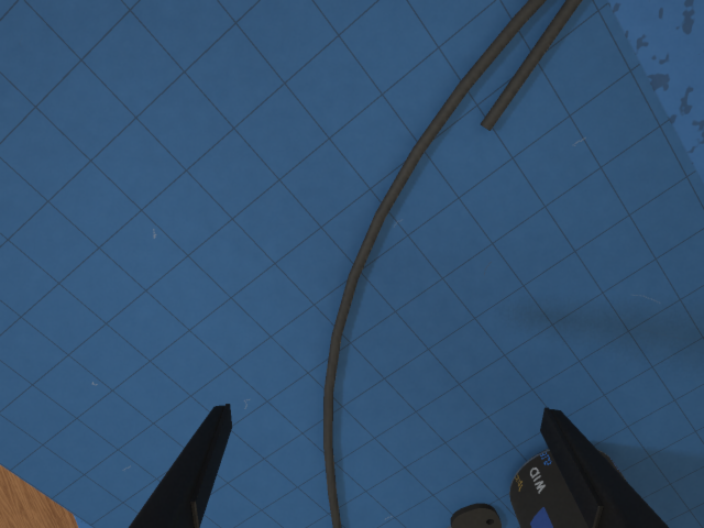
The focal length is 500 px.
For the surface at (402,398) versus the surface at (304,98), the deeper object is the surface at (402,398).
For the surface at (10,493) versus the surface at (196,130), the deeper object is the surface at (10,493).
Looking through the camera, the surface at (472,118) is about 7.0 inches away.
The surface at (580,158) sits 7.3 inches from the camera.
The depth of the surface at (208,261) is 7.8 inches.
